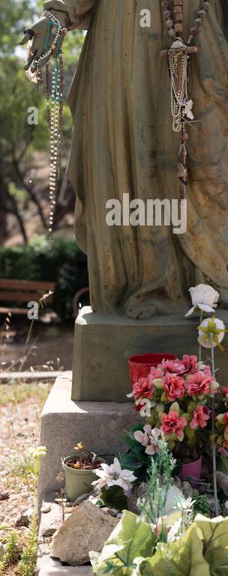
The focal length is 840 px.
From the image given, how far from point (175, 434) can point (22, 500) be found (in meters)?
1.36

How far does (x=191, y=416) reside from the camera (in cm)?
270

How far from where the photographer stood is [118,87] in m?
3.21

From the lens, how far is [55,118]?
318 centimetres

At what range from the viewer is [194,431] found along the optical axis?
2.75 metres

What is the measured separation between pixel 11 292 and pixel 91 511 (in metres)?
8.12

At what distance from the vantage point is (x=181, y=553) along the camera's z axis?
2223mm

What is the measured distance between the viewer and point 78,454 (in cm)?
303

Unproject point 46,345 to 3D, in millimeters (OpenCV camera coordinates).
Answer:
(-717, 615, 9058)

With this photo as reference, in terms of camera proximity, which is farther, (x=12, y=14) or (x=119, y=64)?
(x=12, y=14)

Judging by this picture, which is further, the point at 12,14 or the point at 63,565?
the point at 12,14

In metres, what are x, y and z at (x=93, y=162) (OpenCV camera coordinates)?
(-0.08, -0.50, 3.31)

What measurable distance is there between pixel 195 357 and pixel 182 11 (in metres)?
1.34

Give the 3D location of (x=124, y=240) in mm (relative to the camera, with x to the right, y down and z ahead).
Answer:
(40, -188, 3320)

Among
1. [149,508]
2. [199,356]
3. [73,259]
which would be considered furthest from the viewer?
[73,259]

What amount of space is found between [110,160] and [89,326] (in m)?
0.66

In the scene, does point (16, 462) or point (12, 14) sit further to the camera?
point (12, 14)

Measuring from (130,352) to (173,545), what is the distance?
104 cm

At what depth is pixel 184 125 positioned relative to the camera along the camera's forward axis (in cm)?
318

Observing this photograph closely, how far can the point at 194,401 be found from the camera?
8.85 ft

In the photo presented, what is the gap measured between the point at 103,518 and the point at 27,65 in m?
1.63

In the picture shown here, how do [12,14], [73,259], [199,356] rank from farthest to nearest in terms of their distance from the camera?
1. [12,14]
2. [73,259]
3. [199,356]

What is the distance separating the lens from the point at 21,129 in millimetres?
13142
